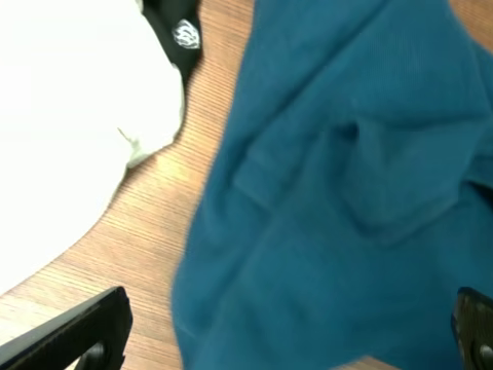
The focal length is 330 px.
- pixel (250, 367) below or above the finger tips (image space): below
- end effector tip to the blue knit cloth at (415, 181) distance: 136 mm
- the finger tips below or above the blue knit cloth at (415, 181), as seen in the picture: below
